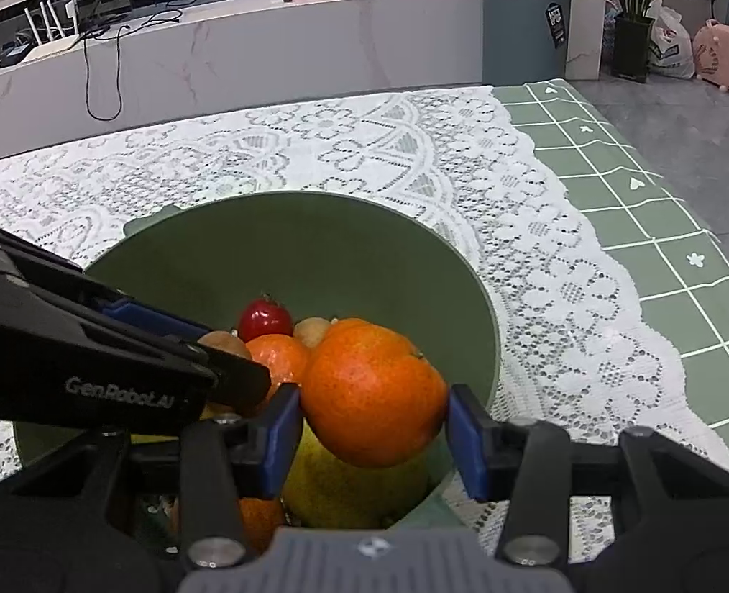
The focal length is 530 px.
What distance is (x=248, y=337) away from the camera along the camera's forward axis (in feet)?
0.918

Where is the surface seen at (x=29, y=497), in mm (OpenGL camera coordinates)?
(-51, -31, -67)

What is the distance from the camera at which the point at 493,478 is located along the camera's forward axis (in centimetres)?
9.7

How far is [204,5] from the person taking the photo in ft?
4.986

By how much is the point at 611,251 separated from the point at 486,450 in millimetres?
292

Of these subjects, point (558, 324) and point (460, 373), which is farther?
point (558, 324)

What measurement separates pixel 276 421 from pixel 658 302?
0.919ft

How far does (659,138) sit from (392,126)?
118.3cm

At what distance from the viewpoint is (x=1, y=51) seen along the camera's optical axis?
1531mm

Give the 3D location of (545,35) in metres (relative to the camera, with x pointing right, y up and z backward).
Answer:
(0.482, 0.691, -1.262)

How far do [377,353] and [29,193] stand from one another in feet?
1.676

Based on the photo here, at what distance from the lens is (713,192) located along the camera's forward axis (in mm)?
1122

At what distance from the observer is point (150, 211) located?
43.1cm

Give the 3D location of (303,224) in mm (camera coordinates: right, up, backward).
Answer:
(-31, 37, -277)

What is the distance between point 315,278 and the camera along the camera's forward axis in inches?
11.50

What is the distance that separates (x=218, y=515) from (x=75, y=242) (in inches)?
16.34

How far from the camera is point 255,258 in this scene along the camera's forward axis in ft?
0.946

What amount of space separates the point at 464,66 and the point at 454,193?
131.5 centimetres

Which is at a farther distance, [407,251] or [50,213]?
[50,213]

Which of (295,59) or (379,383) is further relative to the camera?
(295,59)

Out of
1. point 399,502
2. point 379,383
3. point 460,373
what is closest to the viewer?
point 379,383

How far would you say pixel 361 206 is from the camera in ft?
0.854

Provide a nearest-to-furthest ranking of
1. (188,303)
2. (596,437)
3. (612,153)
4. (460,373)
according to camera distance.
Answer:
(460,373) → (596,437) → (188,303) → (612,153)
